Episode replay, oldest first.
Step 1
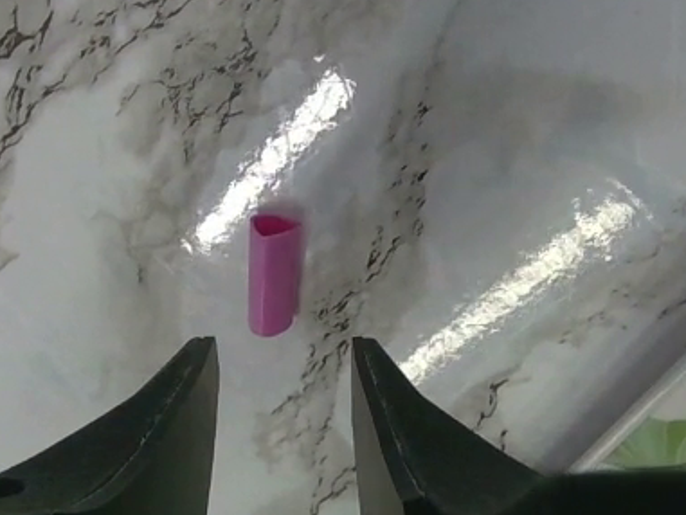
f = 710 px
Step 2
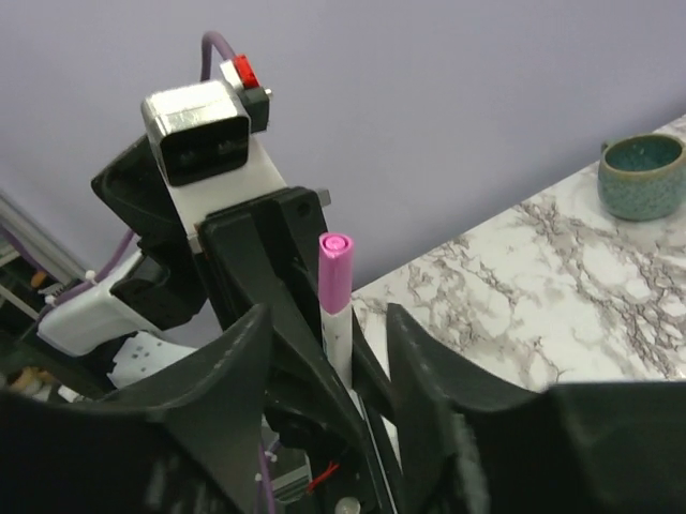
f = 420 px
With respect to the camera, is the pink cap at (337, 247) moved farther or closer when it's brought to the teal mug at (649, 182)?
farther
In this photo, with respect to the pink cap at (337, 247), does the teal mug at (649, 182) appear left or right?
right
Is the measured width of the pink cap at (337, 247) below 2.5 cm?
Yep.
